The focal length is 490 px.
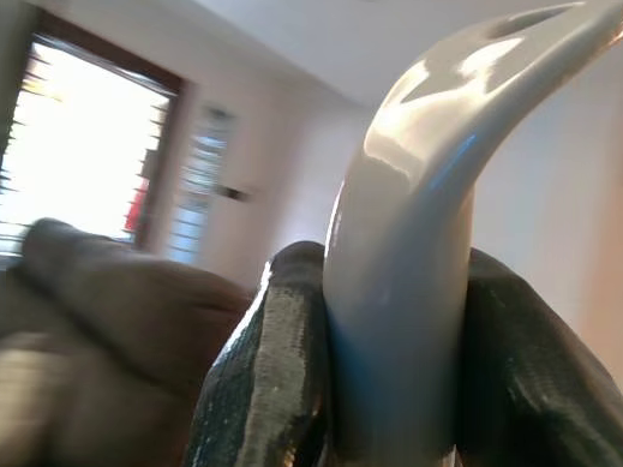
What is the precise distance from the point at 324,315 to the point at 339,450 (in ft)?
0.074

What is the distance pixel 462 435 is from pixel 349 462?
0.058 feet

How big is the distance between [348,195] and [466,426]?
0.122 feet

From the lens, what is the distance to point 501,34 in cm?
7.2

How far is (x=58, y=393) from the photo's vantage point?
90.6cm

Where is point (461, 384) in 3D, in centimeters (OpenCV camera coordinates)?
(2.2, 2.2, 6.9)

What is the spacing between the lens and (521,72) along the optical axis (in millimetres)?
62

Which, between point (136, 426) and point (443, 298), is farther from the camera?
point (136, 426)

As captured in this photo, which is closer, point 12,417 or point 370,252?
point 370,252

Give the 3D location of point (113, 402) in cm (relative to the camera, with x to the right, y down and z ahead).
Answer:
(-35.2, 30.0, 83.9)

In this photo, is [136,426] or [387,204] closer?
[387,204]

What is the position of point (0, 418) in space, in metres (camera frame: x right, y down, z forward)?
(-0.547, 0.325, 0.825)

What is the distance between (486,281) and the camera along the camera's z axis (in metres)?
0.069

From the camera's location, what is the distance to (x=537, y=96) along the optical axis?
2.49 inches

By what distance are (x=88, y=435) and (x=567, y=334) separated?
932mm

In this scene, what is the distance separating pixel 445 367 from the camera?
0.222ft

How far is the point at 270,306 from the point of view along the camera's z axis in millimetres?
66

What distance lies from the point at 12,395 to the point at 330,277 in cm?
100.0

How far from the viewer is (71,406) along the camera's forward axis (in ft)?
2.881

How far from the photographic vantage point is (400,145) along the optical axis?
0.066 metres
